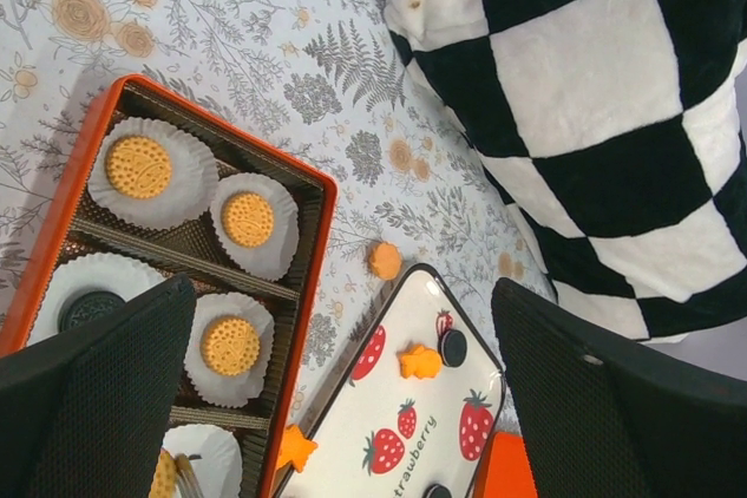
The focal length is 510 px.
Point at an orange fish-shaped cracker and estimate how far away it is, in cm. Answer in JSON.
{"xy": [420, 359], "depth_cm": 57.2}
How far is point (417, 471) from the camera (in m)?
0.577
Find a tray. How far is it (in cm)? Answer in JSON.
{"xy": [83, 229], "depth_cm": 32.0}
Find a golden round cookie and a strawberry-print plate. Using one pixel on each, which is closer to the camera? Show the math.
Golden round cookie: at (138, 164), depth ≈ 37.6 cm
Strawberry-print plate: at (399, 432), depth ≈ 56.3 cm
Compare the depths: 37.6 < 56.3
Answer: golden round cookie
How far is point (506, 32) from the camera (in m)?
0.536
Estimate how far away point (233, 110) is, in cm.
45.6
